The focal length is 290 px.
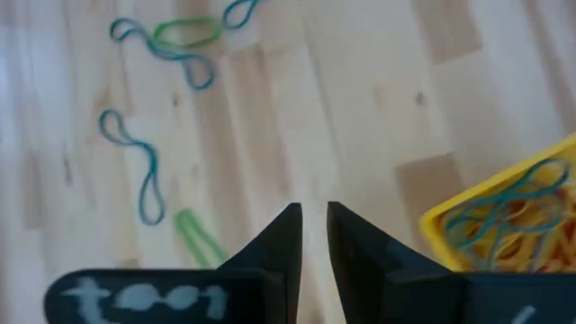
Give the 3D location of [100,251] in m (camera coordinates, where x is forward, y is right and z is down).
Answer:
(0.311, -0.204, 0.093)

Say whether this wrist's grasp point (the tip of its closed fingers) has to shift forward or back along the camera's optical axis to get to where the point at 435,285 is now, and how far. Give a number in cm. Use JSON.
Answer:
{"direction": "back", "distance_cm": 6.7}

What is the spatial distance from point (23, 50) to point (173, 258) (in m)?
0.33

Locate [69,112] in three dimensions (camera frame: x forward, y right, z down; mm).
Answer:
(335, -256, -62)

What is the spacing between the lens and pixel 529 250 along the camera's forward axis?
20.6 cm

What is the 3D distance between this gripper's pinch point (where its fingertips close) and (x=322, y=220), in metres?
0.15

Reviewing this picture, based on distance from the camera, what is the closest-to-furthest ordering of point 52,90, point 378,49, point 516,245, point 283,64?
1. point 516,245
2. point 378,49
3. point 283,64
4. point 52,90

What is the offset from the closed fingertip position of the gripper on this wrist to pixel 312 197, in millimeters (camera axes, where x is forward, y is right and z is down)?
(146, 10, 9)

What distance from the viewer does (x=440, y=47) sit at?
236mm

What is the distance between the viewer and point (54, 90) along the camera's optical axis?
0.34m

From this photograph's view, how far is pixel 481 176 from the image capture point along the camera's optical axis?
222 mm

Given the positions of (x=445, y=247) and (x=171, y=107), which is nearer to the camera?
(x=445, y=247)

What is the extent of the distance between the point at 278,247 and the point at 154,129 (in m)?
0.28

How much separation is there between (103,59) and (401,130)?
1.080 feet

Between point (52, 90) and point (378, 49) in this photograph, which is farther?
point (52, 90)

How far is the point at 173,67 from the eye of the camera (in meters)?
0.30

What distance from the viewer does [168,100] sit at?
301 millimetres

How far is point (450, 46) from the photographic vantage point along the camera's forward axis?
0.23 meters

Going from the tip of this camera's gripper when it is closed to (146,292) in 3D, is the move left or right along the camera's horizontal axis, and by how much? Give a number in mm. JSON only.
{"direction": "left", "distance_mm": 27}

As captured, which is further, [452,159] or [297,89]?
[297,89]

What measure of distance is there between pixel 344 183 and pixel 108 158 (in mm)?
254

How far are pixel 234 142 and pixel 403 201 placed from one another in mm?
159

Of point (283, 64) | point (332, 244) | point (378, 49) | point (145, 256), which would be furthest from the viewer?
point (145, 256)

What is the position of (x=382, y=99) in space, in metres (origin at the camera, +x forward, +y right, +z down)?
(0.245, 0.078, -0.055)

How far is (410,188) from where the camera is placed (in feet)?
0.77

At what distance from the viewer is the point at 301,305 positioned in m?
0.25

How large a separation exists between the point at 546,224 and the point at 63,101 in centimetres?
48.2
